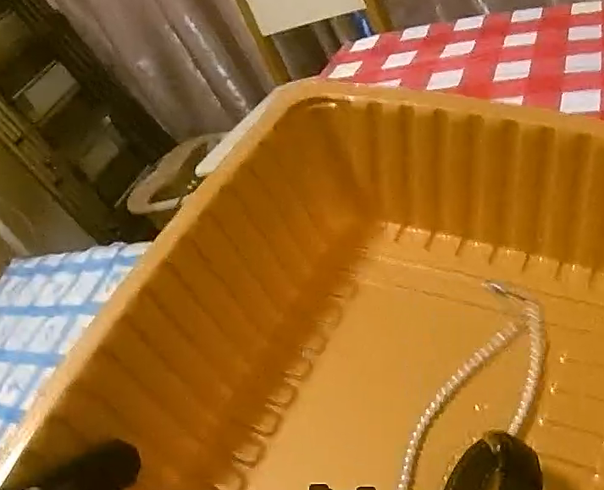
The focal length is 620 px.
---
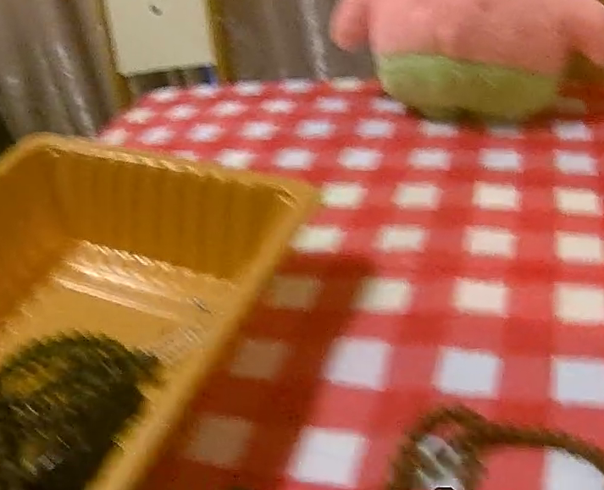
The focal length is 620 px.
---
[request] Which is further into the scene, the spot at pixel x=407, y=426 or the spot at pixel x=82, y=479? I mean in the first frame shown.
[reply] The spot at pixel x=407, y=426
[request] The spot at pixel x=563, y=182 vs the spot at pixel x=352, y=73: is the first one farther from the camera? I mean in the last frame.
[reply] No
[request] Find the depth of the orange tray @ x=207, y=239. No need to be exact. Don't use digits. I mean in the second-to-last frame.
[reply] Twenty-six centimetres
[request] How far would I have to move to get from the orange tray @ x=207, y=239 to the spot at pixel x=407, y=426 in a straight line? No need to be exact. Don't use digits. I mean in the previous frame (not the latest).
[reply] Eleven centimetres
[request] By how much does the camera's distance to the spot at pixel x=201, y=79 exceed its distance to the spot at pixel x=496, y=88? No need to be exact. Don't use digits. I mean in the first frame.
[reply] One hundred forty-eight centimetres
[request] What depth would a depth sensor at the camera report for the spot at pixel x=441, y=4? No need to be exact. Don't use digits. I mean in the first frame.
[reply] One hundred forty-one centimetres
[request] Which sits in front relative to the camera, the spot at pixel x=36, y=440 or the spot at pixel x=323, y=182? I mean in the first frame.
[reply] The spot at pixel x=36, y=440
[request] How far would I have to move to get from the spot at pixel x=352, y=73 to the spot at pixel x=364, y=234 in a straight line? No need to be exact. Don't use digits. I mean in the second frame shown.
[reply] One hundred twenty-one centimetres
